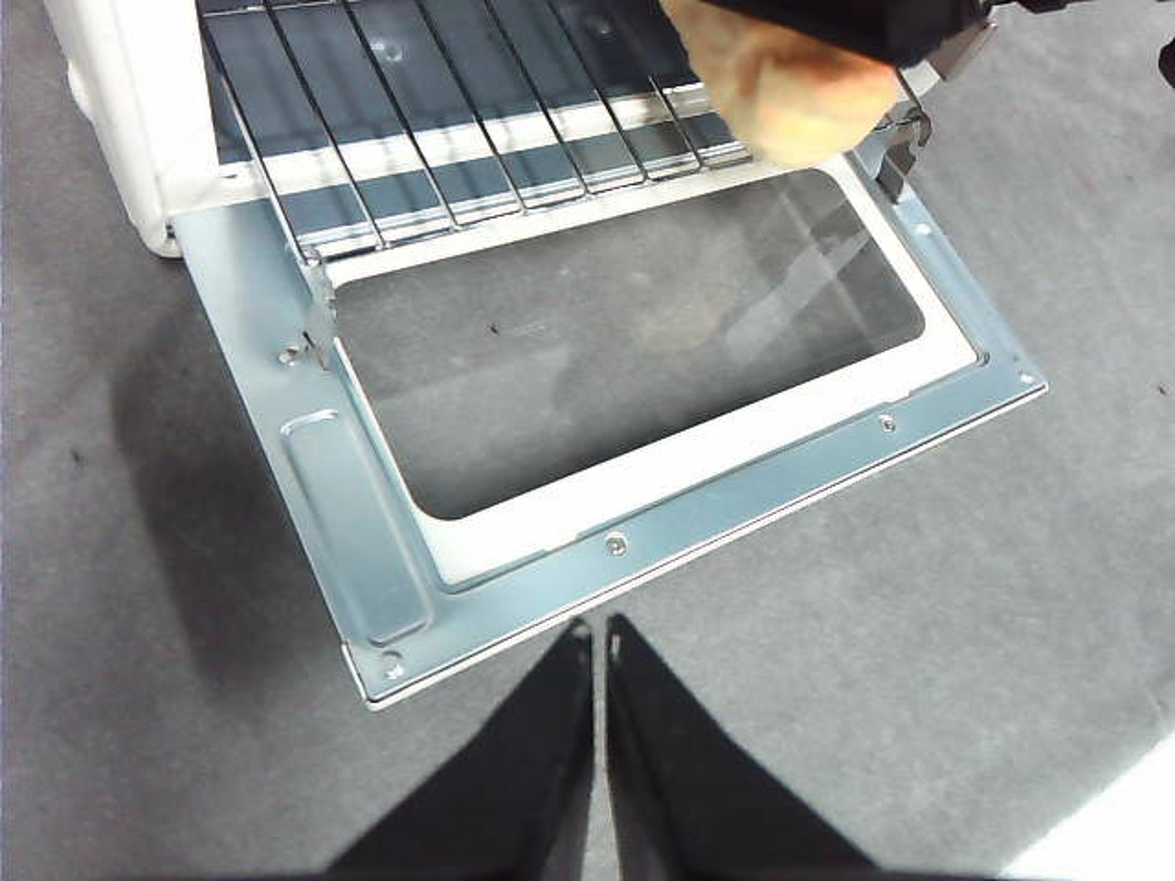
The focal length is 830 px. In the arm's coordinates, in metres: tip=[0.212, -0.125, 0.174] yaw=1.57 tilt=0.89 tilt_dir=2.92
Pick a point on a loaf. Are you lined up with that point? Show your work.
Loaf: at (797, 89)
Where the gripper would land, going straight down: (476, 757)
Error right in the picture ≈ 0.066 m
Error up in the picture ≈ 0.169 m
Picture right, in the arm's axes = (cos(yaw), sin(yaw)) = (cos(1.57), sin(1.57)) = (0.001, 1.000)
Picture up, in the arm's axes = (-sin(yaw), cos(yaw)) = (-1.000, 0.001)
Move = error right * picture right + error up * picture up = 0.066 * (0.001, 1.000) + 0.169 * (-1.000, 0.001) = (-0.169, 0.066) m
Goal = tip + move = (0.212, -0.125) + (-0.169, 0.066) = (0.043, -0.059) m
Distance to move = sqrt((-0.169)^2 + 0.066^2) = 0.181 m
Lined up (within 0.02 m)? 0.181 >= 0.02, so no
